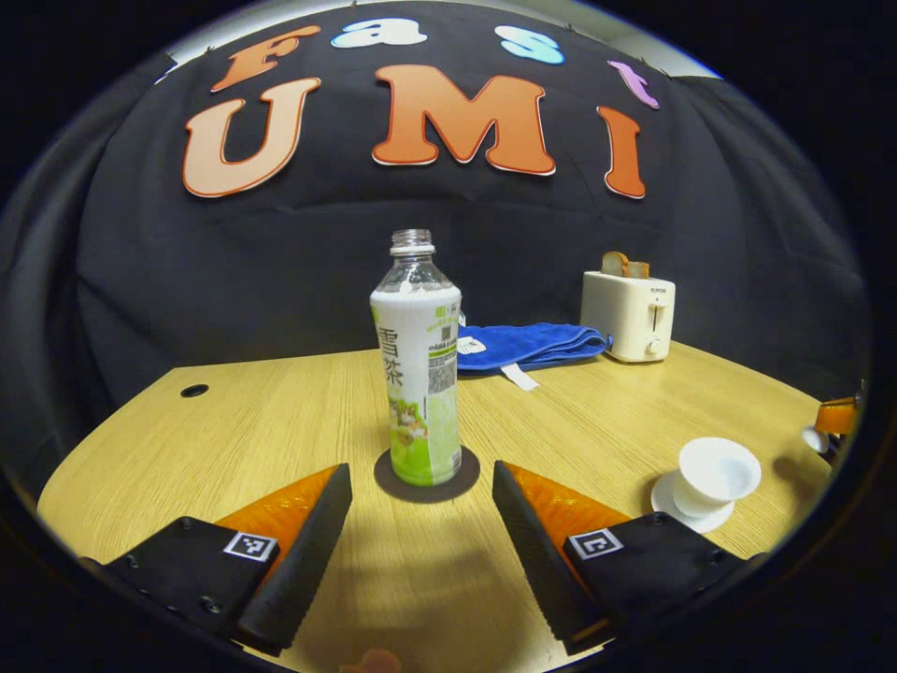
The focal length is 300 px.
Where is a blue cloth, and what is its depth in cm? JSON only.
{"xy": [546, 344], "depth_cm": 49.6}
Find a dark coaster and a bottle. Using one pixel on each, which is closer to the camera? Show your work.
Dark coaster: pixel (417, 494), depth ≈ 21.6 cm
Bottle: pixel (413, 297), depth ≈ 17.3 cm
Depths: 17.3 < 21.6
Closer to the camera: bottle
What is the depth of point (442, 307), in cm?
17.7
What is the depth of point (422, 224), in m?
0.543
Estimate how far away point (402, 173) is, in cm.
49.3
